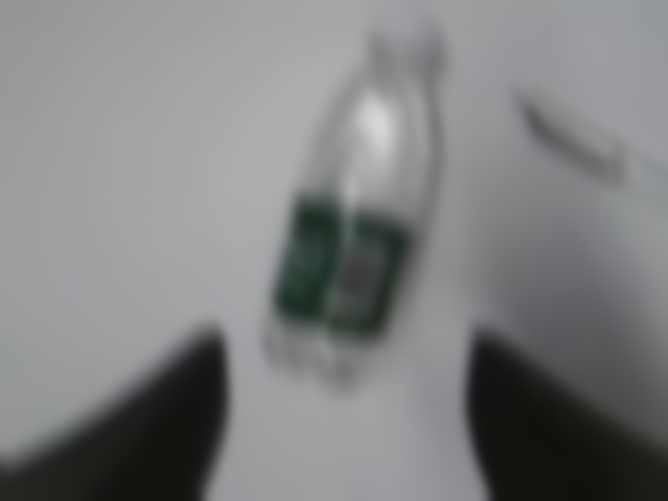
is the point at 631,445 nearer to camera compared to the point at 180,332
yes
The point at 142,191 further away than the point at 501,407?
yes
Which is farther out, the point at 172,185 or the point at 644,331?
the point at 172,185
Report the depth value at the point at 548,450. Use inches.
approximately 3.1 in
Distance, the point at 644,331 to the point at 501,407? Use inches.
approximately 7.7 in
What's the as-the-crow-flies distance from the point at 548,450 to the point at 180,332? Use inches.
approximately 10.6 in
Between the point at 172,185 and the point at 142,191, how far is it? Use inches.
approximately 0.8 in
